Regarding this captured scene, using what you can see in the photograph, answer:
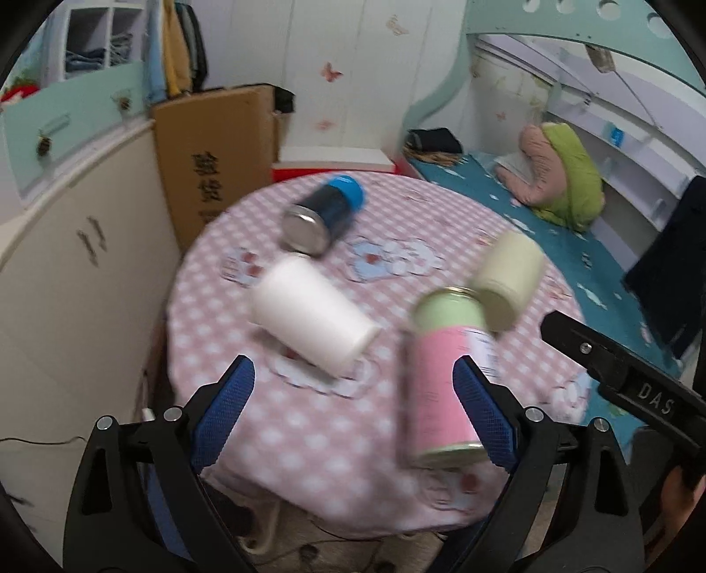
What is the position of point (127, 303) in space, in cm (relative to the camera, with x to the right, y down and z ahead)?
(-76.5, 6.6, 67.8)

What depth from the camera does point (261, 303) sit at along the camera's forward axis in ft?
0.63

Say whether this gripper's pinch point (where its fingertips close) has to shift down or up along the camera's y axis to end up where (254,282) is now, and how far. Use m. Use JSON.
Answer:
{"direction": "up", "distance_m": 0.036}

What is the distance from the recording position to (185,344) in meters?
0.21

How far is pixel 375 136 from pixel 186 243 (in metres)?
1.28

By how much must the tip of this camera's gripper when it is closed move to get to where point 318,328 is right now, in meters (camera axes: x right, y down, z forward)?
(-0.024, -0.004, 0.055)

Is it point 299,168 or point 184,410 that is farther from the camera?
point 299,168

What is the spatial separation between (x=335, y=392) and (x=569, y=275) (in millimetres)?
1122

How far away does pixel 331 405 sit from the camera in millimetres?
195

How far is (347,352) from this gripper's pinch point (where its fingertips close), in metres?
0.05

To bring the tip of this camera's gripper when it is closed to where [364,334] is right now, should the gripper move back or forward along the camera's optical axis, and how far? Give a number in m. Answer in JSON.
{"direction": "forward", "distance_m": 0.056}

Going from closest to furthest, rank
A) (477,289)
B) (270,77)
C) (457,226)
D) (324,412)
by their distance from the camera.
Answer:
(324,412), (477,289), (457,226), (270,77)

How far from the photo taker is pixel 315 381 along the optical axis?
20.8 cm

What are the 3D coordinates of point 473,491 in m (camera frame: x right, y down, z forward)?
(0.092, 0.160, 0.147)

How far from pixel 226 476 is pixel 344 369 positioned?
0.423ft

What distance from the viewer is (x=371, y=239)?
1.159ft

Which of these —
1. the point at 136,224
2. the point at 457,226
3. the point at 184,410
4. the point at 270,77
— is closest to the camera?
the point at 184,410

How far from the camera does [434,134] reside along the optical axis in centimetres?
138.6

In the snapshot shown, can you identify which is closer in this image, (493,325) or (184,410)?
(184,410)

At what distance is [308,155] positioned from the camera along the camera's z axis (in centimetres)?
138.7

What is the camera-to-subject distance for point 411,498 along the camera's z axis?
145 millimetres

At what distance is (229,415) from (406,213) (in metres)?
0.39

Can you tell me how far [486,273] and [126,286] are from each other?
99.3cm

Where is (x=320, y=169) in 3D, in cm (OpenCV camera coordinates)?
(-17.3, -59.5, 132.3)

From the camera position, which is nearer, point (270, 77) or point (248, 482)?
point (248, 482)

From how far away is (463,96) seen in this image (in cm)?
136.5

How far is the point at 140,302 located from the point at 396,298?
3.172 feet
